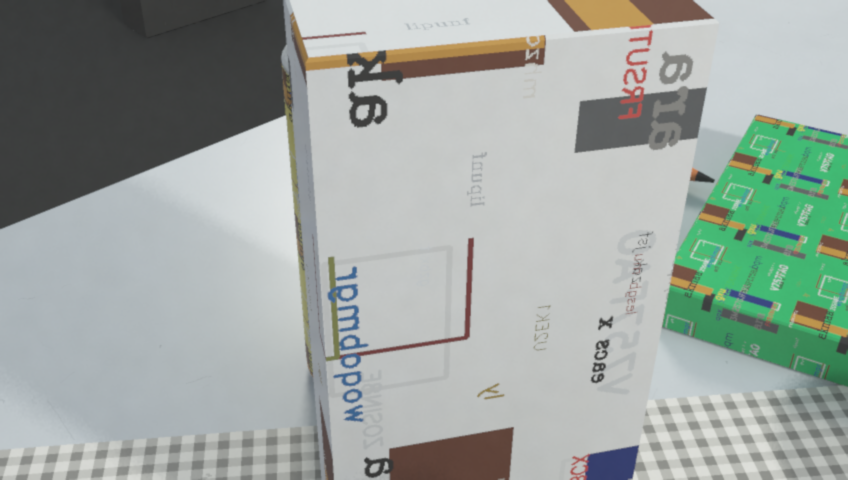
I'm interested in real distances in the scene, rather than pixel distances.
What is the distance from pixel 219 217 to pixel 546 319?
246mm

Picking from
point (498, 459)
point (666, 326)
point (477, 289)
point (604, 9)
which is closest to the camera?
point (604, 9)

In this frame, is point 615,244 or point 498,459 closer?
point 615,244

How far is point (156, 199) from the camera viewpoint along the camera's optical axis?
1.570 ft

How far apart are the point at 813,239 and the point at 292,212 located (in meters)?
0.232

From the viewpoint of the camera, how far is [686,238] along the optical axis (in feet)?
1.373

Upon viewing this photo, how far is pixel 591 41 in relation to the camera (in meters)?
0.214

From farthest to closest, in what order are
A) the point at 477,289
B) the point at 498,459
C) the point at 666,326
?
the point at 666,326 → the point at 498,459 → the point at 477,289

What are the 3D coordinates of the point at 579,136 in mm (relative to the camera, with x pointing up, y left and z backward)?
(24, -36, -227)

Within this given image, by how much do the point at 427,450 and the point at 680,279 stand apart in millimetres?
162

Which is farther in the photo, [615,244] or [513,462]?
[513,462]

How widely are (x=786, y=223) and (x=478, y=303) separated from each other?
0.230 meters

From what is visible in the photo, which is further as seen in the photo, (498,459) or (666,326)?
(666,326)

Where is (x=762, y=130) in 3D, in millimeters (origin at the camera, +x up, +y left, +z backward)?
(54, -168, -494)

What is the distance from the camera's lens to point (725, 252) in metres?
0.410

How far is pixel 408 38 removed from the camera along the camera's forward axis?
0.209 m

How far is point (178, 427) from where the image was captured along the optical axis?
35.7cm

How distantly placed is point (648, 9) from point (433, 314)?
0.291ft

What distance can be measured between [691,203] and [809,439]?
0.503 ft

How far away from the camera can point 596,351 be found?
10.60 inches

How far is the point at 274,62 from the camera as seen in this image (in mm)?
2027

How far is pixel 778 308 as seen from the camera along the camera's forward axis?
381 millimetres

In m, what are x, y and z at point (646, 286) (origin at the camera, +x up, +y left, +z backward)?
(-0.012, -0.058, -0.260)
